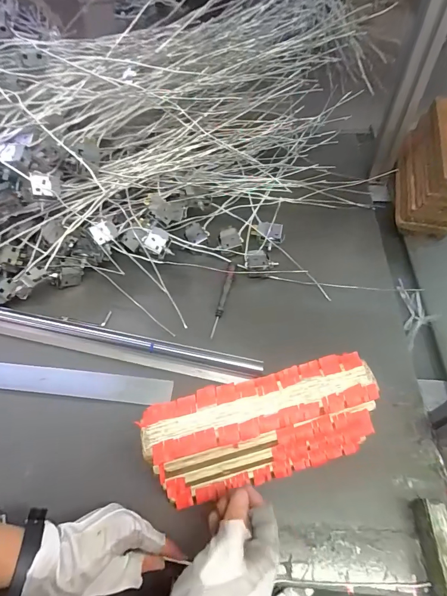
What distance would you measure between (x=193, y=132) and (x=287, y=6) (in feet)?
2.506

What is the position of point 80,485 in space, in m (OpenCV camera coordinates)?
(-0.183, 0.239, 0.438)

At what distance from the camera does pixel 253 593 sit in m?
0.268

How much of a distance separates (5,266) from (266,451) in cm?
50.8

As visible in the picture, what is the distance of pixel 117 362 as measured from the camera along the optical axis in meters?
0.511

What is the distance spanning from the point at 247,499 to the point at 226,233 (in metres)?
0.417

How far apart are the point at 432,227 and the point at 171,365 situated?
0.504 meters

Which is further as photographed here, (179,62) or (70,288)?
(70,288)

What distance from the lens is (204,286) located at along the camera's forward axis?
1.955ft

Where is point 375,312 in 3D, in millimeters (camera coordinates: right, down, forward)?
(234, 23, 530)

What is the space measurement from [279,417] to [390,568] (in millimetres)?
204

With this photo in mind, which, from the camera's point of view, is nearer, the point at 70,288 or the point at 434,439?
the point at 434,439

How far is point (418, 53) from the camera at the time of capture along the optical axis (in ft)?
1.761

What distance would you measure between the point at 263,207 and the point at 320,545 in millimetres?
539

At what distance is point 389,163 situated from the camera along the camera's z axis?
0.680 meters

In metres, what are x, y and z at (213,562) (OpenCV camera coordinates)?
(-0.008, 0.211, 0.274)

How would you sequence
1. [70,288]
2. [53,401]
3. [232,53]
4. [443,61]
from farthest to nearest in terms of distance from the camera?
[443,61] → [70,288] → [232,53] → [53,401]

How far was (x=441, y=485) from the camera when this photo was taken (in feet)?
1.319

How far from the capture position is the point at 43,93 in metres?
0.512

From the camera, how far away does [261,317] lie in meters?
0.569

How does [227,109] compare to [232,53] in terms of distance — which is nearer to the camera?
[232,53]

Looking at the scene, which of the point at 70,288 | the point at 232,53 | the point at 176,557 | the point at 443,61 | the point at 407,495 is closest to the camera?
the point at 176,557

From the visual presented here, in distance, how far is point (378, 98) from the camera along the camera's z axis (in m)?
0.943
